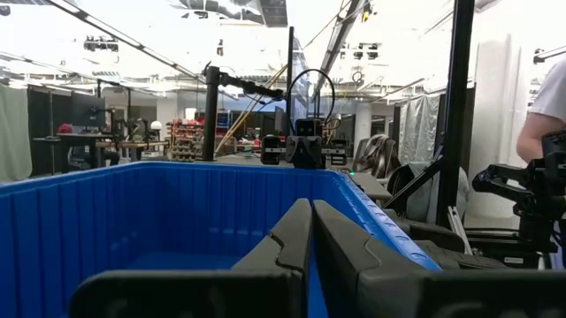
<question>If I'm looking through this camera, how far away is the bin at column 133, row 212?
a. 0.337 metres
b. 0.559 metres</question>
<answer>b.</answer>
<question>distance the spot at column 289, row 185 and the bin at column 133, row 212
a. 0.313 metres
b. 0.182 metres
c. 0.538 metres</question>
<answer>a.</answer>
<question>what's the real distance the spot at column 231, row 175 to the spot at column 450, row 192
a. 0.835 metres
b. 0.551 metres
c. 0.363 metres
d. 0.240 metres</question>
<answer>b.</answer>
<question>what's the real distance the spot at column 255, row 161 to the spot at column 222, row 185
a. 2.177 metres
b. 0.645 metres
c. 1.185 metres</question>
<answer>b.</answer>
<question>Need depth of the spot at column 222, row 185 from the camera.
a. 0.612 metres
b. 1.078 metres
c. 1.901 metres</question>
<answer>a.</answer>
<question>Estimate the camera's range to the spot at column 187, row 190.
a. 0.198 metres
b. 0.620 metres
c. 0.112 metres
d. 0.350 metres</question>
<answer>b.</answer>
